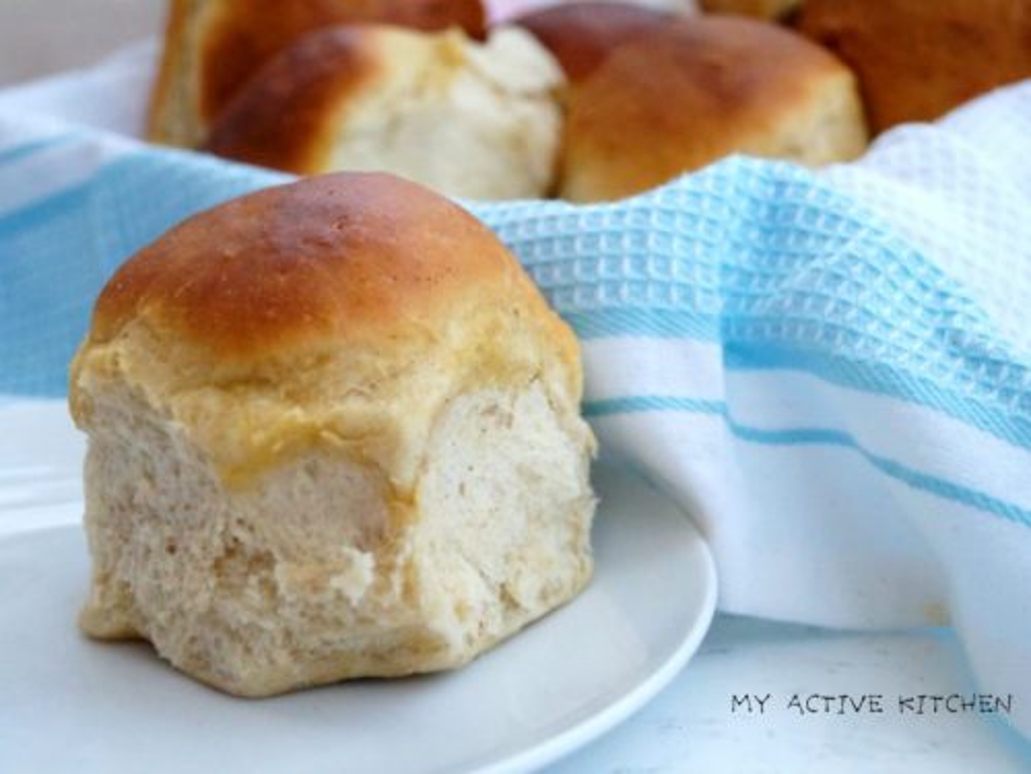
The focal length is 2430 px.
> I'd like the distance from the camera to the dinner roll at <330, 442>. Measure in cm. Digits only.
32.2
> What's the range from the camera to the spot at pixel <71, 581> in cm? Digits only.
36.4
> I want to know how far the spot at pixel <815, 651> is from the camera. Measure in cm. Digits only.
36.1
> How far is the spot at pixel <71, 581> away from the dinner roll at <330, 442> in cm? Digits only.
6.4
> I want to know how far the spot at pixel <840, 632> is from the camera. Measure in cm. Digits only.
36.6
> Not the pixel distance, the real one: how far is the spot at pixel <615, 527> from the spot at pixel <840, 632> in cm? Digits only.
3.8
> Compute the depth of the spot at pixel <615, 527> in camera coordinates. Measure in cm. Digits only.
37.4
